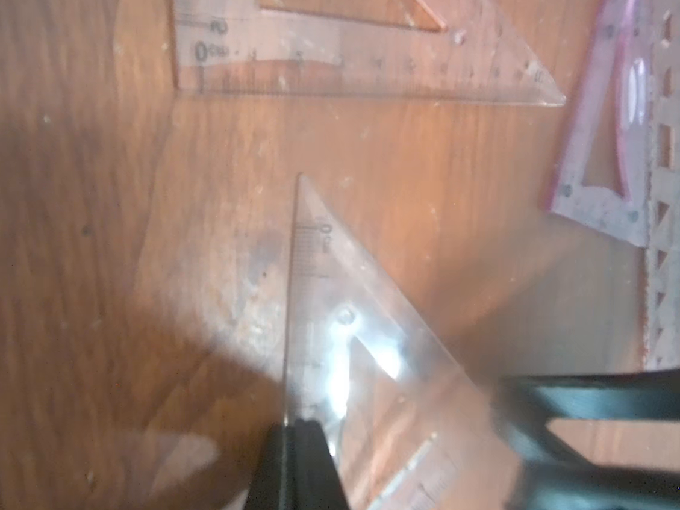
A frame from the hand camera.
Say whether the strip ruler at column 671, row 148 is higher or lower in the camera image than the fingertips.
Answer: higher
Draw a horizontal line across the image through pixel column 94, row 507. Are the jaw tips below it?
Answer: no
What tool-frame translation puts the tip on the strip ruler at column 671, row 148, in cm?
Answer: 14.7 right, 3.4 up and 8.8 forward
